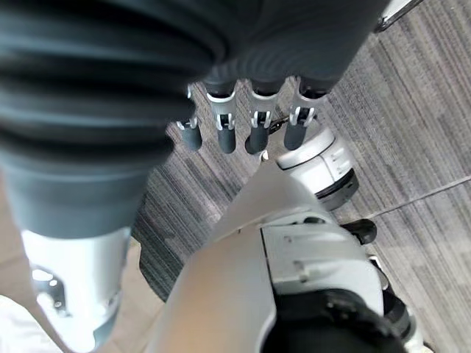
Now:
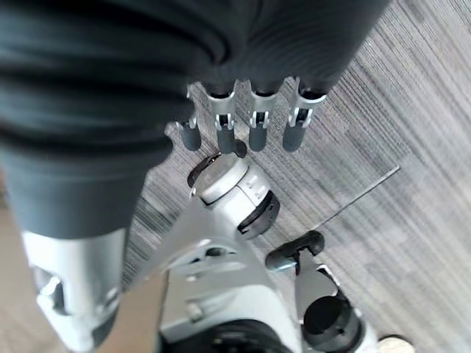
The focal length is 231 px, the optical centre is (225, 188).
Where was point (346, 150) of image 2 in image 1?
[434, 138]
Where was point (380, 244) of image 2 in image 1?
[439, 249]
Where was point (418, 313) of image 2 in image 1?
[455, 327]
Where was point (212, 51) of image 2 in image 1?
on the gripper
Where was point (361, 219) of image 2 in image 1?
[426, 218]
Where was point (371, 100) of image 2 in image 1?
out of view
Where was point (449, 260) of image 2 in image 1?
out of view
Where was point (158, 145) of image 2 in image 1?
on the gripper
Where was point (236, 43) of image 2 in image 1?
on the gripper
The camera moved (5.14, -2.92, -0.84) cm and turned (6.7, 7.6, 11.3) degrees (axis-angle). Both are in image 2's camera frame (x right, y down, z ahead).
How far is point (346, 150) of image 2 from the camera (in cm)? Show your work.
In image 1: (434, 138)
Lens distortion: small
With the camera's turn undone = (434, 138) rotated by (-6.7, -7.6, -11.3) degrees = (371, 137)
Shift in x = 371 - 346 = 25 px
Pixels from centre = 371 - 225 = 146 px
Depth = (focal length * move right - pixels from centre * move ahead) / shift = (231 * 5.14 - 146 * (-0.84)) / 25 = (1187.34 - (-122.64)) / 25 = 1309.98 / 25 = 52.4 cm
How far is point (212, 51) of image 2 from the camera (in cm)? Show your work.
In image 1: it moves with the camera, so can't triangulate
Depth by eye ~ 6.0 cm
